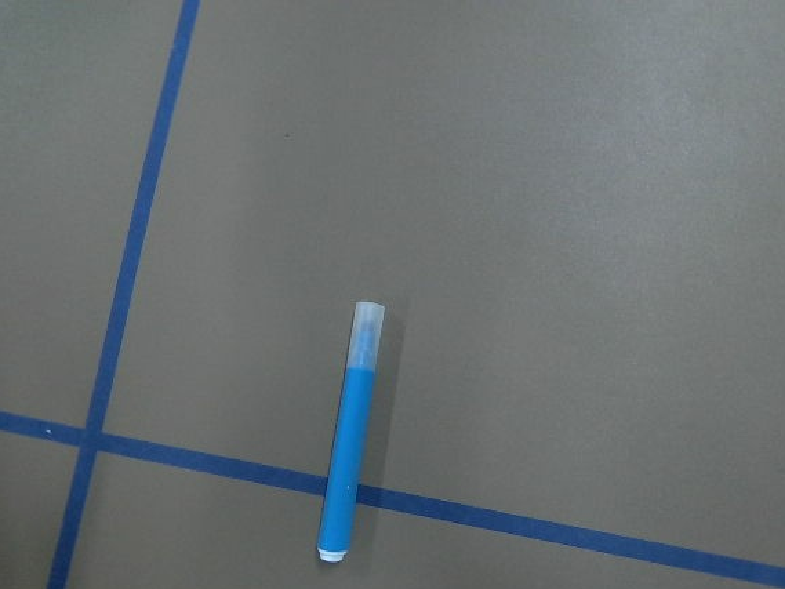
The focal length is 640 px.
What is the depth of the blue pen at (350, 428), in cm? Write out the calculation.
True size: about 13.3 cm
Edges: (331, 562), (369, 303)
Size in pixels = sqrt((369 - 331)^2 + (562 - 303)^2) = 262 px
Depth = focal length * true size / size in pixels = 640 * 13.3 / 262 = 32.5 cm
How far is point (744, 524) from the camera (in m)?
0.320
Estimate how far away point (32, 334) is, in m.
0.358
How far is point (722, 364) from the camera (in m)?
0.331
